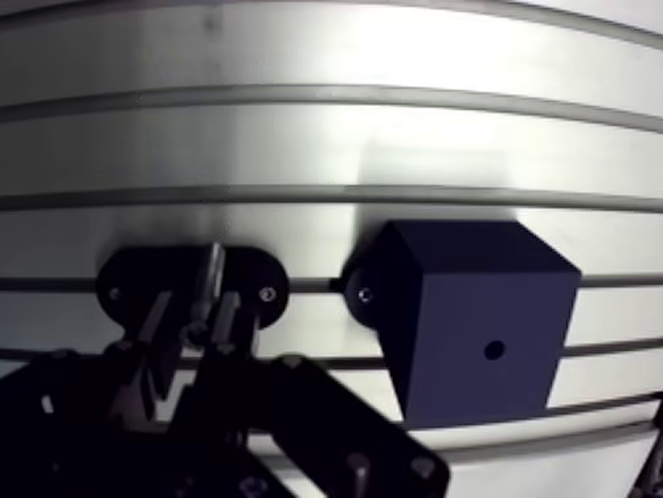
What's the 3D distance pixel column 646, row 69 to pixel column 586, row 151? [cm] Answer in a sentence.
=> The distance separating pixel column 646, row 69 and pixel column 586, row 151 is roughly 6.6 centimeters.
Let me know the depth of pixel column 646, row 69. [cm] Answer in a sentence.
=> Pixel column 646, row 69 is at a depth of 24.2 centimeters.
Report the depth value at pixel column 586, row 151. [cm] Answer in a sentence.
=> In this image, the depth of pixel column 586, row 151 is roughly 25.7 centimeters.
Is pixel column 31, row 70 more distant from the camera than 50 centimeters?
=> No.
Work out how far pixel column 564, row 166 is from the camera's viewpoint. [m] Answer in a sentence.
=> From where the picture was taken, pixel column 564, row 166 is about 0.259 meters away.
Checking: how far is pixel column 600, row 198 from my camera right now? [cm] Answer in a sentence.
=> Looking through the camera, pixel column 600, row 198 is about 27.4 centimeters away.
